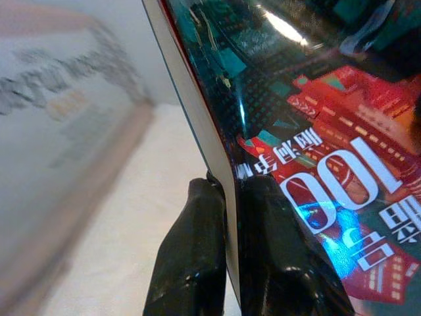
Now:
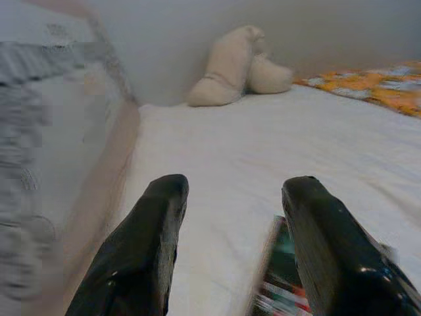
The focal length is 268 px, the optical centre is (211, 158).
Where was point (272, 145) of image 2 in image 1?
hidden
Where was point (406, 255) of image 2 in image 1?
hidden
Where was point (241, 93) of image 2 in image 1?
hidden
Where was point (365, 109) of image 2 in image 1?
hidden
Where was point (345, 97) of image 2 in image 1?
hidden
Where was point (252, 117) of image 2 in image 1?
hidden
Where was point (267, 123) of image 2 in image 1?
hidden
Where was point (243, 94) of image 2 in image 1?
hidden
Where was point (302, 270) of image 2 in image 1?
on the gripper
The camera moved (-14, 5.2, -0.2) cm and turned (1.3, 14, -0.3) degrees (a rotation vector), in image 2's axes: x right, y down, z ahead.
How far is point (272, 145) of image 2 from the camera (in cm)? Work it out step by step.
Same point in image 1: hidden, so can't triangulate
Depth by eye ≈ 70.3 cm
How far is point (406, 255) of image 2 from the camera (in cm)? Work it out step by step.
Same point in image 1: hidden, so can't triangulate
Depth by eye ≈ 34.4 cm
